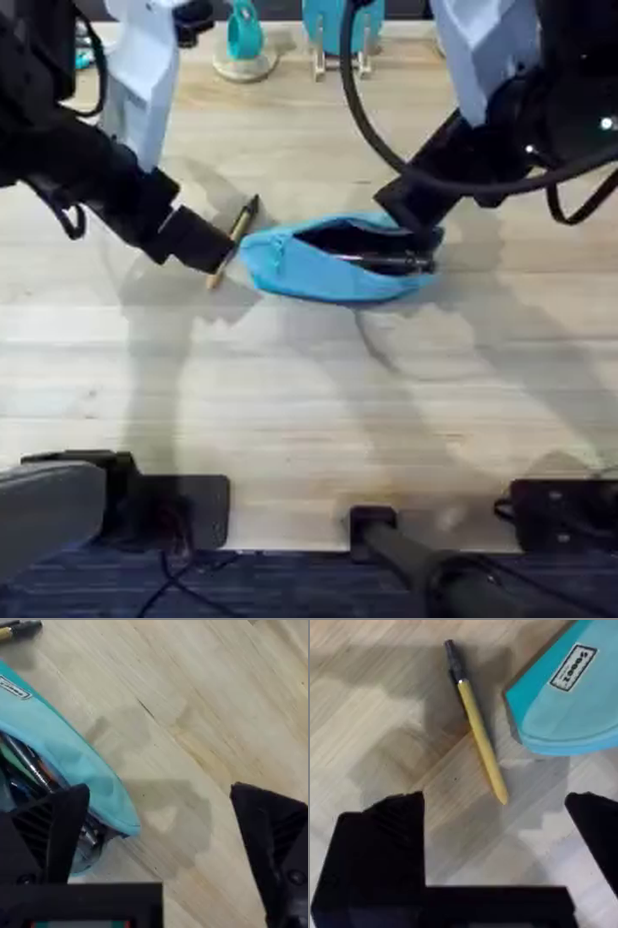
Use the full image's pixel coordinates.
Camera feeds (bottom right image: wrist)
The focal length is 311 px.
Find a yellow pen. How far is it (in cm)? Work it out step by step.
Pixel: (479, 731)
Edge pixels: (447, 639), (502, 803)
Size in pixels = sqrt((502 - 447)**2 + (803 - 639)**2) = 173 px
Physical size ~ 14.6 cm
Distance = focal length * physical size / size in pixels = 311 * 14.6 / 173 = 26.2 cm
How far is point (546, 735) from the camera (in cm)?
21.9
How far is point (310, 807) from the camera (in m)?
0.279
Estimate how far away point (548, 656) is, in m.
0.235
